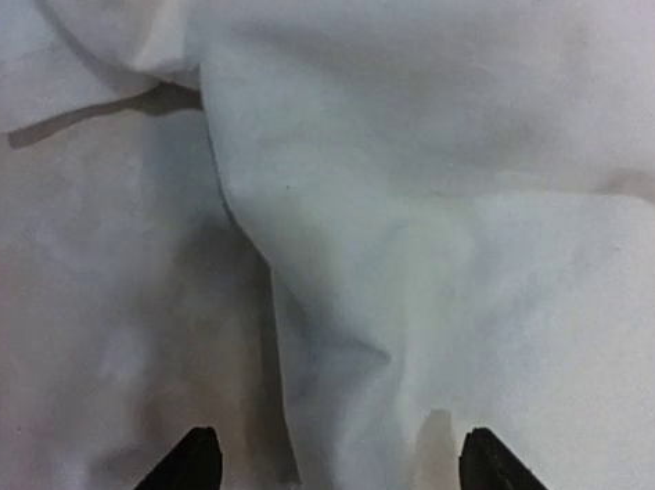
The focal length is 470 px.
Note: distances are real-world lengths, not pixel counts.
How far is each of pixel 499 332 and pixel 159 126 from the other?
106 millimetres

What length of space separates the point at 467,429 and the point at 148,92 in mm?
126

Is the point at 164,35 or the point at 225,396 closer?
the point at 164,35

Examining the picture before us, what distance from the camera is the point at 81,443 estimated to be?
0.370 ft

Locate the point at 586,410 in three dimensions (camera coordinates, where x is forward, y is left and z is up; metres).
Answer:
(0.125, -0.080, -0.053)

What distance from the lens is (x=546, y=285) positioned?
0.12 metres

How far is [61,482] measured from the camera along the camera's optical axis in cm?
11.2

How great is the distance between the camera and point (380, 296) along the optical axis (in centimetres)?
10.9

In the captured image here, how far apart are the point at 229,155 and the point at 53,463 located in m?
0.10

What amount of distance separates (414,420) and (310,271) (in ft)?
0.17

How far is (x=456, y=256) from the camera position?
4.75 inches

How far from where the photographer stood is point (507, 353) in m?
0.12

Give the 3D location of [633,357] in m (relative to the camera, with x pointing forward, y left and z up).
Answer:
(0.127, -0.098, -0.038)

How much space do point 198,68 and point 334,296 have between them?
6.0 centimetres

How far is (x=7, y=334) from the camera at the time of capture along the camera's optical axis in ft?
0.36

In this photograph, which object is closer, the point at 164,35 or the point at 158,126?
the point at 164,35

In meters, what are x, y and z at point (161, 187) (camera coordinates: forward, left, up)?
(0.115, 0.042, 0.014)

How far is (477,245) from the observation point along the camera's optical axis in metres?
0.12

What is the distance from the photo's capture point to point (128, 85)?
10.6 cm

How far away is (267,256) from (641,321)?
0.12 metres
